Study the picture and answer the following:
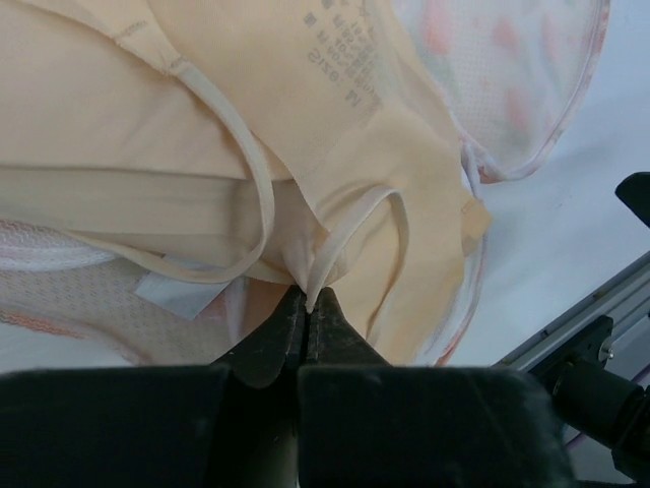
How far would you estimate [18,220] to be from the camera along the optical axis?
0.111 meters

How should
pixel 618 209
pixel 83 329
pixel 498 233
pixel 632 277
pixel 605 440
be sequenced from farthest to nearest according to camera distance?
pixel 632 277 → pixel 618 209 → pixel 605 440 → pixel 498 233 → pixel 83 329

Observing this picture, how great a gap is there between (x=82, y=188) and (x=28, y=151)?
0.050 feet

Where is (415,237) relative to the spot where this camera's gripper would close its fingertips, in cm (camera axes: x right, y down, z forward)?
(4.4, -2.2, 2.1)

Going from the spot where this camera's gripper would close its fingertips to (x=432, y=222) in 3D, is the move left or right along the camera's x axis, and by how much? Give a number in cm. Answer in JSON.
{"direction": "right", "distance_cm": 5.2}

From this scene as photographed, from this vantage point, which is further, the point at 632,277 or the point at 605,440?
the point at 632,277

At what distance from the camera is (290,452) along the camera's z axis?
68mm

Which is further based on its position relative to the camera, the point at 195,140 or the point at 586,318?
the point at 586,318

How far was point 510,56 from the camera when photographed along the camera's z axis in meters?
0.232

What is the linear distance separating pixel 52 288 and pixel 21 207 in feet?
0.095

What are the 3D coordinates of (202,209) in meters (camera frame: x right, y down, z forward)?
(-0.041, -0.013, 0.131)

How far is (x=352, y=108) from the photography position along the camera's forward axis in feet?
0.442

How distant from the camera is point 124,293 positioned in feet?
0.451

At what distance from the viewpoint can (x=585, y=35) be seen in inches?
10.60

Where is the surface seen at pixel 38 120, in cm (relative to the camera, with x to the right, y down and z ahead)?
(-7.7, -3.4, 10.5)

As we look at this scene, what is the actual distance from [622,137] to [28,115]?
41.3 cm

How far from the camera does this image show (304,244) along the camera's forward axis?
13.5cm

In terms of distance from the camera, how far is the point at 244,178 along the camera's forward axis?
12.8 centimetres

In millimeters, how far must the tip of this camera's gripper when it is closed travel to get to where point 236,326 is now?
35

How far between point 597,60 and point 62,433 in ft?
1.202

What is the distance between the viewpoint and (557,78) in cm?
26.5

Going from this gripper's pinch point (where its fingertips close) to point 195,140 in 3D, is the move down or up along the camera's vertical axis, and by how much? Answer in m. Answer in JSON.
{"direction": "up", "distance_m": 0.050}

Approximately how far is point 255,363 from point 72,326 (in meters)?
0.093

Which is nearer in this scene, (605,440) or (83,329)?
(83,329)

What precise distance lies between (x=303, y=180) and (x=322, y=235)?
0.020 m

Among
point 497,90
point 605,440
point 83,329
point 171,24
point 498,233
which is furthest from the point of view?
point 605,440

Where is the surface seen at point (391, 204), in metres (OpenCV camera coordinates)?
(0.025, -0.018, 0.158)
